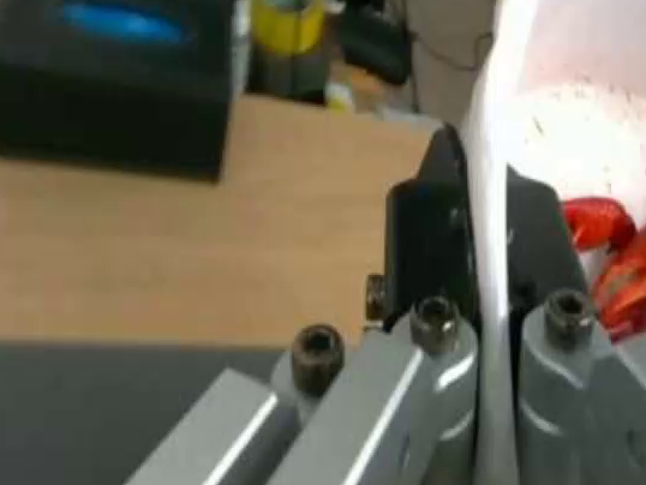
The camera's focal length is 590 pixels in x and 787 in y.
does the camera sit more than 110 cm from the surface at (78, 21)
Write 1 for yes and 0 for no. 0
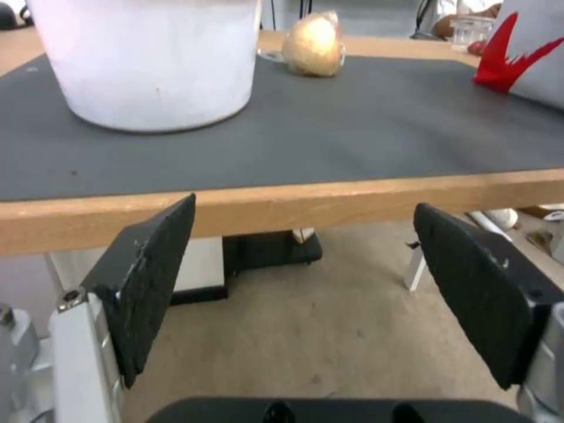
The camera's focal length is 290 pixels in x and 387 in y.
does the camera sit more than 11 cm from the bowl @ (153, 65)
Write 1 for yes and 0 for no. 1
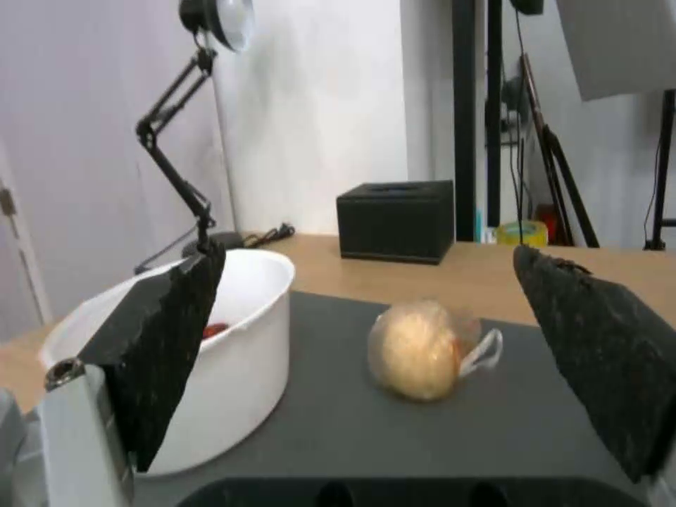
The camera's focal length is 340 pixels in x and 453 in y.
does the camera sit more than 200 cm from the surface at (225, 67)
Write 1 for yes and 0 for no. 0
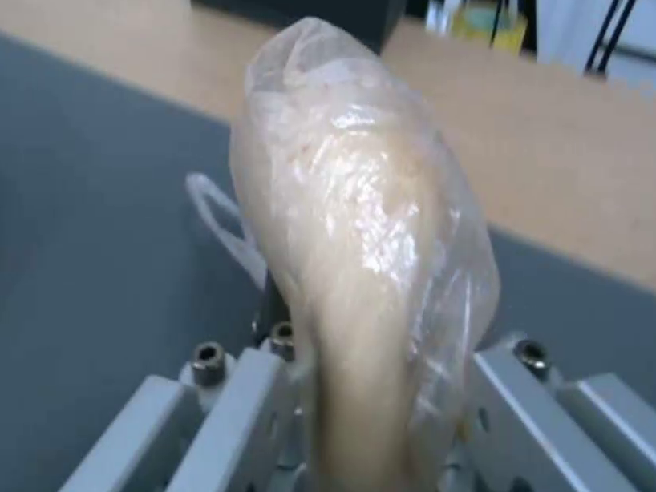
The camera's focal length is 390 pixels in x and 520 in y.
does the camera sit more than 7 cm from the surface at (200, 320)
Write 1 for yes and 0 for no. 1
